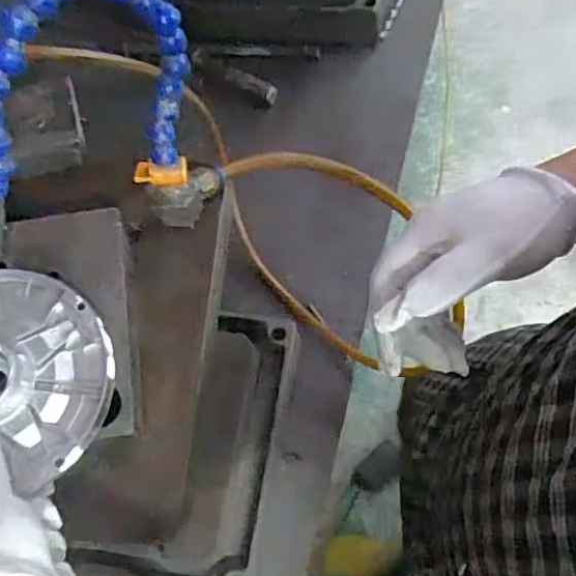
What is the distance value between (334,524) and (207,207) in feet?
3.259

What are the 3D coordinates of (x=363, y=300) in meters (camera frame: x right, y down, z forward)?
(0.098, 0.018, 0.794)

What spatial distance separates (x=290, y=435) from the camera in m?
0.657

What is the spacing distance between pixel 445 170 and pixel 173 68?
134.9 cm

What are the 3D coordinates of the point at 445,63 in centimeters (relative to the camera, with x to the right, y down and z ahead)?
(43.2, -60.2, 171.7)

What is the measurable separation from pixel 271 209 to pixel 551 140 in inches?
46.07

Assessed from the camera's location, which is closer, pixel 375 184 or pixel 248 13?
pixel 375 184

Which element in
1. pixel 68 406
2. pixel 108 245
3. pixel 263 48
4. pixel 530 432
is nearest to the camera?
pixel 530 432

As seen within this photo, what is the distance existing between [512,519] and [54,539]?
24.0cm

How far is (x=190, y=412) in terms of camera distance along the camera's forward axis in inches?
15.65

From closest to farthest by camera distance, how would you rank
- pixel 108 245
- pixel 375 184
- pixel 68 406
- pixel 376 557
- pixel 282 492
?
pixel 68 406 → pixel 108 245 → pixel 375 184 → pixel 282 492 → pixel 376 557

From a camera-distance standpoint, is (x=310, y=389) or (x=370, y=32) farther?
(x=370, y=32)

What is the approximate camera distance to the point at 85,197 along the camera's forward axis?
47.1cm

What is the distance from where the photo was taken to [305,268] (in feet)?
2.621

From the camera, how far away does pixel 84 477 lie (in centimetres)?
36.5

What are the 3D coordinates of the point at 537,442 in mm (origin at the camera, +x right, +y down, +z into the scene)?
(130, 81, 305)

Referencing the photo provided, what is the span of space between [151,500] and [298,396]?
315 millimetres

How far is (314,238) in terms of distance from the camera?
804mm

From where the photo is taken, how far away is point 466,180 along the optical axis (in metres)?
1.591

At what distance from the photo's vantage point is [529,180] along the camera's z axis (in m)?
0.326

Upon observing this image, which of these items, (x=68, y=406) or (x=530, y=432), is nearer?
(x=530, y=432)

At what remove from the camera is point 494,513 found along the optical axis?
0.322 metres

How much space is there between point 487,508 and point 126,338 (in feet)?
0.778
